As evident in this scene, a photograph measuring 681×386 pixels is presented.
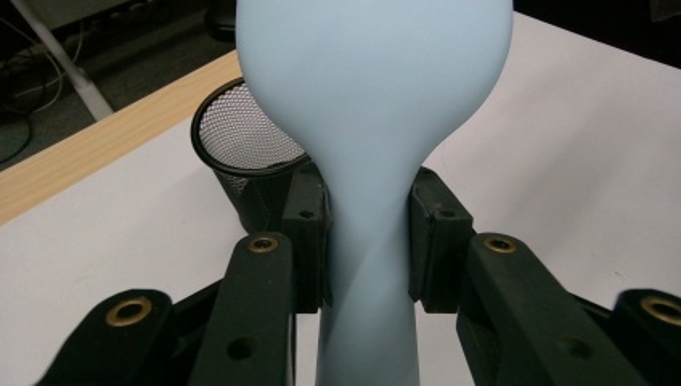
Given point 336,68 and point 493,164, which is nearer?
point 336,68

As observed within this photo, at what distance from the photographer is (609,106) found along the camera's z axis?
0.350m

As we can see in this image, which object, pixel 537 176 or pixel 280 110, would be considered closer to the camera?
pixel 280 110

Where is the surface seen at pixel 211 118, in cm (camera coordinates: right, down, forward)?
(-8.5, -5.0, 23.0)

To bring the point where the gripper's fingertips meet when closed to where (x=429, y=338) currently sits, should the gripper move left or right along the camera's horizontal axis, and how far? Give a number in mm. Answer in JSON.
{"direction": "right", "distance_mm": 49}

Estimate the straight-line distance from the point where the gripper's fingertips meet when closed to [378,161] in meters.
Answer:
0.033

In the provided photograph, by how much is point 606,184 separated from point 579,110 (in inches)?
3.68

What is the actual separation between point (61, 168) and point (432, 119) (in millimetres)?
417

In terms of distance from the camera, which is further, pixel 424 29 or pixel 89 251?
pixel 89 251

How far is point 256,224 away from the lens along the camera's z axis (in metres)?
0.250

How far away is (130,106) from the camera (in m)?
0.411

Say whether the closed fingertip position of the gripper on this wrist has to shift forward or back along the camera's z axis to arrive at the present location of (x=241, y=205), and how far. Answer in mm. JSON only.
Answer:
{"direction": "forward", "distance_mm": 120}

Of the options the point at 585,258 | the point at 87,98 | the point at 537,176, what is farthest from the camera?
the point at 87,98

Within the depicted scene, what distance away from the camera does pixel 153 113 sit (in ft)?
1.316

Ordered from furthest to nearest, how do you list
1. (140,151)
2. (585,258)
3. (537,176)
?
(140,151), (537,176), (585,258)

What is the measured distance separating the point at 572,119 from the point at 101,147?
1.602ft

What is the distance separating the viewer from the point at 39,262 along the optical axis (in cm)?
27.2

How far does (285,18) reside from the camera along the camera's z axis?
0.077m

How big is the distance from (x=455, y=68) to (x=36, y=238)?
35.3 cm

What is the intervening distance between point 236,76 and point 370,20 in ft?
1.320

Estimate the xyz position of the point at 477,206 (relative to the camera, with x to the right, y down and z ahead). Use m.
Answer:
(0.114, 0.011, 0.287)

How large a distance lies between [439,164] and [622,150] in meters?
0.170

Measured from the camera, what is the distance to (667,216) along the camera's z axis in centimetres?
27.7

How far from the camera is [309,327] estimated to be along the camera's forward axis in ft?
0.778

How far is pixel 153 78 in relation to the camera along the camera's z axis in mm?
1466

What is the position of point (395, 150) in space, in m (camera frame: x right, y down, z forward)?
(0.013, -0.010, 0.080)

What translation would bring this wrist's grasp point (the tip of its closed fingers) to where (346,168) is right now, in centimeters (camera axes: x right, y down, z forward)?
(-0.8, -0.8, -3.0)
